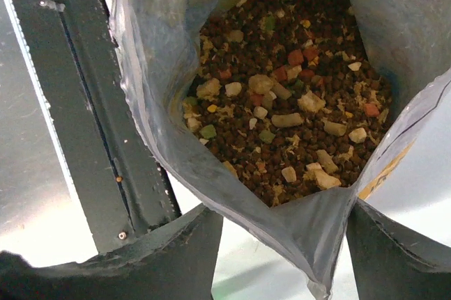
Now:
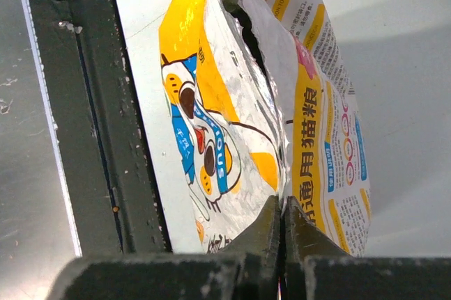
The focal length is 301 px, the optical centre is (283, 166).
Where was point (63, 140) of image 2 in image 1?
[57, 118]
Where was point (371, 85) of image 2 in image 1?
hidden
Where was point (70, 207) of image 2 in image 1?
[72, 184]
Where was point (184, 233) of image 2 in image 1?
[191, 193]
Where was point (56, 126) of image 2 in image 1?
[48, 105]
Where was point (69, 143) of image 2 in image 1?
[63, 119]
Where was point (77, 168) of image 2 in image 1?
[75, 144]
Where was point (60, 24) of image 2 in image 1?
[41, 3]
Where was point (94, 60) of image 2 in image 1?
[81, 36]
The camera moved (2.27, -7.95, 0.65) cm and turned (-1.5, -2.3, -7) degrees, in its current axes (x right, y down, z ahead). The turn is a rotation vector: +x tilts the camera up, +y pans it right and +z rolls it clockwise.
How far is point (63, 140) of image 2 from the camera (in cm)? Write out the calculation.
In image 1: (57, 118)
Lens distortion: small
With the camera's turn undone = (57, 118) rotated by (1.5, 2.3, 7) degrees = (82, 85)
Disparity in y = 85 - 140 = -55 px
Pixels from centre = 85 - 166 = -81 px
Depth = (focal length × move down - pixels from centre × move ahead) / disparity = (301 × (-7.95) - (-81) × 0.65) / (-55) = (-2392.95 - (-52.65)) / (-55) = -2340.3 / (-55) = 42.6 cm
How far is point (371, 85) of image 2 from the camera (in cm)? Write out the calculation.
In image 1: hidden, so can't triangulate
Depth by eye ≈ 39.2 cm
